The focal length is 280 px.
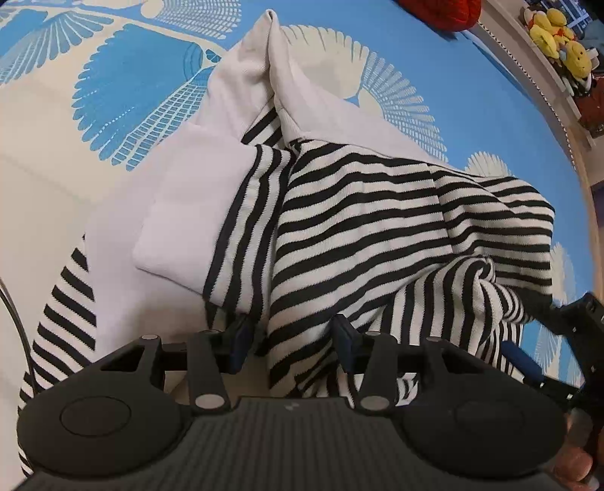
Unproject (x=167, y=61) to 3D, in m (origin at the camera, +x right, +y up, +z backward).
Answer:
(-0.120, 0.176, -0.196)

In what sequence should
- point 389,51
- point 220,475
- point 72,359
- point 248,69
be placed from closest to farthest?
point 220,475 < point 72,359 < point 248,69 < point 389,51

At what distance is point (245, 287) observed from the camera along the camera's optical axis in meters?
0.170

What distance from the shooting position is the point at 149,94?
7.33 inches

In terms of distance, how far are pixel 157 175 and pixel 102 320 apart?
0.335ft

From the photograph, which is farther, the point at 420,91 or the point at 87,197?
the point at 420,91

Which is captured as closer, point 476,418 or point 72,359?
point 476,418

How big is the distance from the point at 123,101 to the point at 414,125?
303 mm

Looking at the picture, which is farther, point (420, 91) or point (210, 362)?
point (420, 91)

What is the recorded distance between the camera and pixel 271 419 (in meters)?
0.054

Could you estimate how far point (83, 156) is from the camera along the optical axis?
160 mm

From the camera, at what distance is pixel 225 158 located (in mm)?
181

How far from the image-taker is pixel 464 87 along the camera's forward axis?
14.54 inches

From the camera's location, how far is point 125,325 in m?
0.150

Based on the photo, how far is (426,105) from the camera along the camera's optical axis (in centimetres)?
30.6

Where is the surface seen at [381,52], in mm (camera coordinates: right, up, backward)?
(116, 273, -302)

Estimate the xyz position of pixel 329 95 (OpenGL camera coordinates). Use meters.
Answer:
(0.031, 0.145, -0.231)

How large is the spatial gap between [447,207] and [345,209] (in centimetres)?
10.3

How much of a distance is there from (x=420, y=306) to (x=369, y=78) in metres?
0.261

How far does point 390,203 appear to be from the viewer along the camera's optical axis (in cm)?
20.4

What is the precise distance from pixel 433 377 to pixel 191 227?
15.2 centimetres

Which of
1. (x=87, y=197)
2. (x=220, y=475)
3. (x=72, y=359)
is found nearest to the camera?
(x=220, y=475)

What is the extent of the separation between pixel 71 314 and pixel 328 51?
353 mm
